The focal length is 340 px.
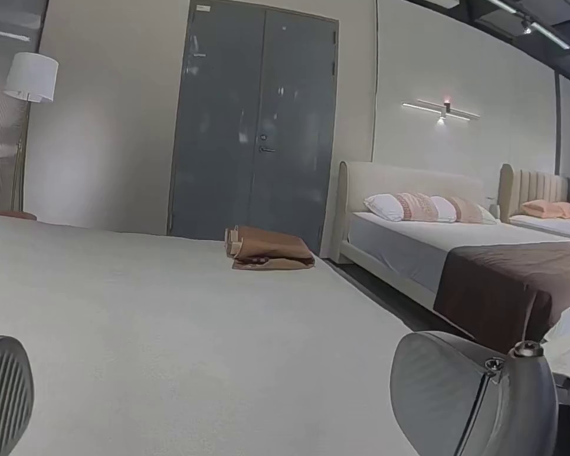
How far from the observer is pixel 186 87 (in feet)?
8.59

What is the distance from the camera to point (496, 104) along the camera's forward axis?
3.56 m

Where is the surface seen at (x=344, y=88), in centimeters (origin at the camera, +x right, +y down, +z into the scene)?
(61.3, -130.2, 301.9)

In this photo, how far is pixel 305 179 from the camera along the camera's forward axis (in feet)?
10.15

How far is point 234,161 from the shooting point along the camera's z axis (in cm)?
287.4

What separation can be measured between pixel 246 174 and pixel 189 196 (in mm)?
543

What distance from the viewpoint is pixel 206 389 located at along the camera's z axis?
0.45 metres

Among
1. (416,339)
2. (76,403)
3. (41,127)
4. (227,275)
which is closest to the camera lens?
(416,339)

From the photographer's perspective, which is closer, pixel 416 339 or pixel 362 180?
pixel 416 339

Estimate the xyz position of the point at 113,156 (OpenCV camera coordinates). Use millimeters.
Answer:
(-1454, -589, 2549)

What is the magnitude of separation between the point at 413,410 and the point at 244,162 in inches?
114.36

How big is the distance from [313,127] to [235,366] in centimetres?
275.7

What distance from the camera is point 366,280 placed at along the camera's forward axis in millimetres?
2671

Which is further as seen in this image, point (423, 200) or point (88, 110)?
point (423, 200)

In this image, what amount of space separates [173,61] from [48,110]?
122.8 cm

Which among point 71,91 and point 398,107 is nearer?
point 71,91

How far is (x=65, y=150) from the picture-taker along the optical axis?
7.886ft

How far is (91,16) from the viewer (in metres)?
2.22

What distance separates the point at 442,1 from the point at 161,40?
321.3 centimetres

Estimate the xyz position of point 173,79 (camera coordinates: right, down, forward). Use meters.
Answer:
(-0.937, -1.273, 2.564)

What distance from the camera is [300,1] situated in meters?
2.73

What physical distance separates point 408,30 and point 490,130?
159.3 centimetres

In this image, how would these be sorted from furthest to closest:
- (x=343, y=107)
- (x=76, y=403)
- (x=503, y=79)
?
1. (x=503, y=79)
2. (x=343, y=107)
3. (x=76, y=403)
